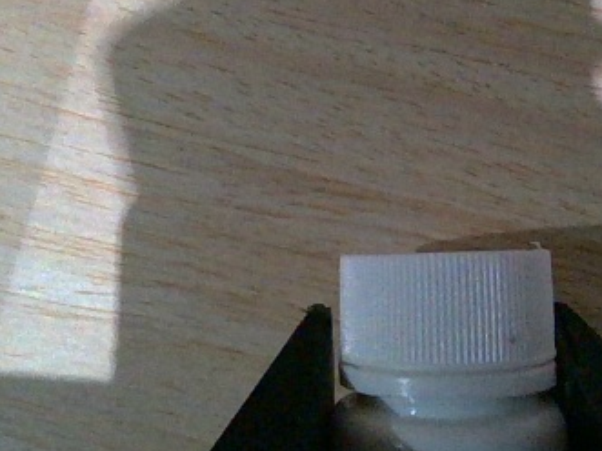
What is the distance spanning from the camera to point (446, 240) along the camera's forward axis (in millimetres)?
110

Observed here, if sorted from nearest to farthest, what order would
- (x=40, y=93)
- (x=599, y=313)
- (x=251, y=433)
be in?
(x=251, y=433)
(x=599, y=313)
(x=40, y=93)

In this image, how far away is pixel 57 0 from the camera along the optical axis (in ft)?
0.419

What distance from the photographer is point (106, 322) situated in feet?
0.404

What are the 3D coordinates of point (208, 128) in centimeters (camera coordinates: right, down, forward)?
(-1.5, -1.6, 12.0)

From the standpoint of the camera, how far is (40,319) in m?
0.126

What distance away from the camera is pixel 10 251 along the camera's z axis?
0.419 ft

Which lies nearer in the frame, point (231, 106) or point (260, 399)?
point (260, 399)

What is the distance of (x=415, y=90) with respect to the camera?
11.2 centimetres

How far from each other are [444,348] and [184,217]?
0.176 ft

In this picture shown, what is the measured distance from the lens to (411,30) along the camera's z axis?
0.113m

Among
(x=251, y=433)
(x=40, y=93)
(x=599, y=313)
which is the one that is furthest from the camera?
(x=40, y=93)

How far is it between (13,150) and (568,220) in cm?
9.3

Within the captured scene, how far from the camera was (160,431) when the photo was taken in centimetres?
12.0

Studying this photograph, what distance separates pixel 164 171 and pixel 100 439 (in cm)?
4.4

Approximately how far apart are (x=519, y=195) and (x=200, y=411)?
0.197ft

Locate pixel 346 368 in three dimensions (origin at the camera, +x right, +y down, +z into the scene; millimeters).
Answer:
(6, 17, 89)

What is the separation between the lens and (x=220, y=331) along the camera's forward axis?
118 mm

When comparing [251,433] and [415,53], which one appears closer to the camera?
[251,433]

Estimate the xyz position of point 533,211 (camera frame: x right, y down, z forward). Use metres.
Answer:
(0.035, -0.002, 0.107)

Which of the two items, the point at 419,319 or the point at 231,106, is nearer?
the point at 419,319
